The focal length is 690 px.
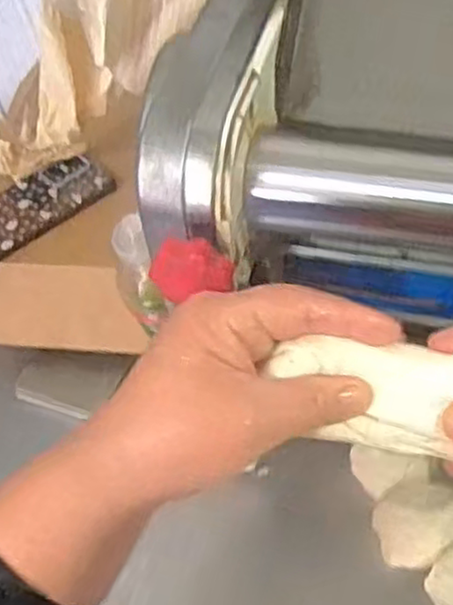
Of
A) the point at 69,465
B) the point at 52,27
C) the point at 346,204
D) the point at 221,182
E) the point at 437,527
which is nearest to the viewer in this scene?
the point at 69,465

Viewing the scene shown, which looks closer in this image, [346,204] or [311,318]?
[311,318]

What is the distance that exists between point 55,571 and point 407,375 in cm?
15.9

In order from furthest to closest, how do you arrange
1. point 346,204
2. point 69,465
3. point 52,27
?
point 52,27 → point 346,204 → point 69,465

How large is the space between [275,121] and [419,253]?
120 mm

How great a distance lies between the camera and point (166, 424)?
25.4 centimetres

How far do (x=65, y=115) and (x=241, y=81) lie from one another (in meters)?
0.38

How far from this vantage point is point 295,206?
1.380 feet

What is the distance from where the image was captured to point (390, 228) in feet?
1.39

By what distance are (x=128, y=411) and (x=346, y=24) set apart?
1.053ft

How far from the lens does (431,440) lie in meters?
0.28

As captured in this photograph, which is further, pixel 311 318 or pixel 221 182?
pixel 221 182

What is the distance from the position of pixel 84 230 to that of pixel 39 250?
1.98 inches

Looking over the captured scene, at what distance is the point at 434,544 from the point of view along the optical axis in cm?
53.7

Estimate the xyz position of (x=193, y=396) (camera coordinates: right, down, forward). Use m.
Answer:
(-0.012, 0.037, 0.256)

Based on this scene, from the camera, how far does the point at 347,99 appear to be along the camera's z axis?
0.46 m

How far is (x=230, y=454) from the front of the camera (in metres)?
0.25

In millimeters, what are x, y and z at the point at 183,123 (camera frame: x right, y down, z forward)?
(-21, -88, 373)

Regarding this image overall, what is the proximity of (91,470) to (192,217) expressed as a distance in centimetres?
16.5

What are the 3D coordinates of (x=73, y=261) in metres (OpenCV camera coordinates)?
(-0.156, -0.037, 0.733)

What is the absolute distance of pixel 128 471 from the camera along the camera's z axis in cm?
25.4

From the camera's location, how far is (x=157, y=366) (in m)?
0.26
